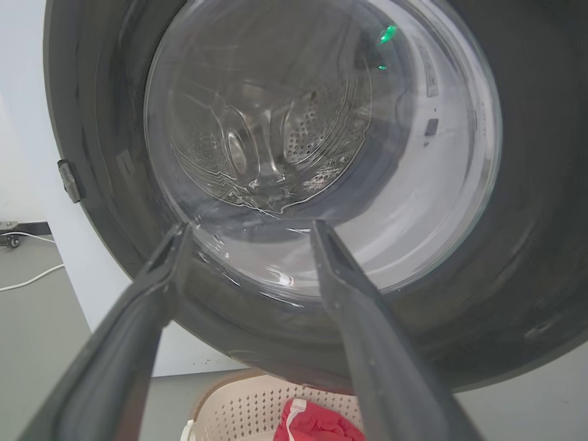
measured depth of point (200, 20)	29.5 cm
depth of point (100, 41)	24.7 cm
point (346, 412) z distance from camera	51.1 cm
